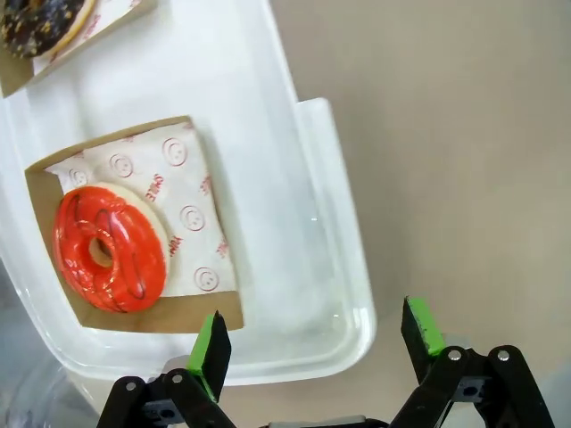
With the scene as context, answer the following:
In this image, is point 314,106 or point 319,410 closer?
point 314,106

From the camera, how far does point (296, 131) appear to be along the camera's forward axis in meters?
0.18

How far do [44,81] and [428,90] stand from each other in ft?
0.89

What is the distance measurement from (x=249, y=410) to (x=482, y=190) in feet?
0.90

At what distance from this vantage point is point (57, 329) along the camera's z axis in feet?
0.82

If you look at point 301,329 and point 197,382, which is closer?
point 197,382

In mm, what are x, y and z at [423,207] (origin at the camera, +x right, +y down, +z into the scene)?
(89, -8, 196)

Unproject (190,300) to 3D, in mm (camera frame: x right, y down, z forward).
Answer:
(-67, 57, 218)

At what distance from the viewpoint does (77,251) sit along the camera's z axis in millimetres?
182

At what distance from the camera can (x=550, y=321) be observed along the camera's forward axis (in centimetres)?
21.9

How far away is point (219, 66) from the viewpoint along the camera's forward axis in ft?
0.56

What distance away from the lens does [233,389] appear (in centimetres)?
26.1

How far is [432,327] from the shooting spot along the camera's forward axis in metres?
0.11

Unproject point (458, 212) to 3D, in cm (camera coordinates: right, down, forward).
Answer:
(11.5, -0.4, 19.5)

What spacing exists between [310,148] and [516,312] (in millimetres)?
222

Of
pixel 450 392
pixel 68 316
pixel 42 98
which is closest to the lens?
pixel 450 392

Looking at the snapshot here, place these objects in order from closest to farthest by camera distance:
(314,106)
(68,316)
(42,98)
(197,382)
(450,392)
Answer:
(450,392), (197,382), (314,106), (42,98), (68,316)

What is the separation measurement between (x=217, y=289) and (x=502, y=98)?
0.768ft

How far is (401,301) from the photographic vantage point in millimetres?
219

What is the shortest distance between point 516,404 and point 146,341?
25.7 centimetres

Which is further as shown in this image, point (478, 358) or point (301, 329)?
point (301, 329)

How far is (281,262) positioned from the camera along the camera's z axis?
206 millimetres

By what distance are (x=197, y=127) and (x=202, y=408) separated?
0.15 meters
